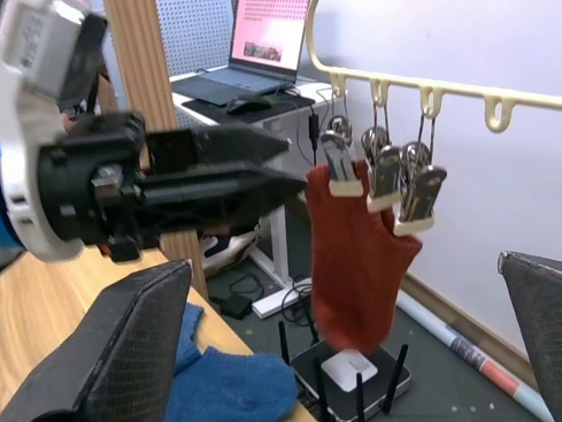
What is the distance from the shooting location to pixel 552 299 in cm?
8.0

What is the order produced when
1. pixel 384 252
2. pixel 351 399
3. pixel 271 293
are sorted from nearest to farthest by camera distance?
pixel 384 252 < pixel 351 399 < pixel 271 293

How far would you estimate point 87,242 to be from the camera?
196mm

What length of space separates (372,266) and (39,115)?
196 mm

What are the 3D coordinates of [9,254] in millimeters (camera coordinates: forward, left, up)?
(207, 122, -20)

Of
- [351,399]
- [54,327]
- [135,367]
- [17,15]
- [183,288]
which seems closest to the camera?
[135,367]

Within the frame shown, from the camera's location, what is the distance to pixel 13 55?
17.0cm

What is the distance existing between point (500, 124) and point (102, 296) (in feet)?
0.519

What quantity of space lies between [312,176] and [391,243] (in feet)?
0.201

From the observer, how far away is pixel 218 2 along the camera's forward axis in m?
1.579

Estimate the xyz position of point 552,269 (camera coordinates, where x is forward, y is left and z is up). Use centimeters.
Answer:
(8.2, -5.2, -1.1)

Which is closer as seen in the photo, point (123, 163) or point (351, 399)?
point (123, 163)

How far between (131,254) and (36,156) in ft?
0.177

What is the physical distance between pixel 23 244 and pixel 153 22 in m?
0.322

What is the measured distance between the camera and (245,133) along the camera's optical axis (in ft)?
0.765

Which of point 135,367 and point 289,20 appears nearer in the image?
point 135,367

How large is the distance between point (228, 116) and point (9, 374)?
2.552ft

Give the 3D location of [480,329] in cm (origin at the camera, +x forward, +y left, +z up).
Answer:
(117.8, -54.7, -32.4)

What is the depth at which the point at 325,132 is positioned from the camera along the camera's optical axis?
8.93 inches

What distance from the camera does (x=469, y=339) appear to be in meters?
1.197

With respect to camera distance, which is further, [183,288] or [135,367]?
[183,288]

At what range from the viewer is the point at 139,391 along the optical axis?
0.075 metres

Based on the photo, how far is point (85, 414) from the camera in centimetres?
6.0
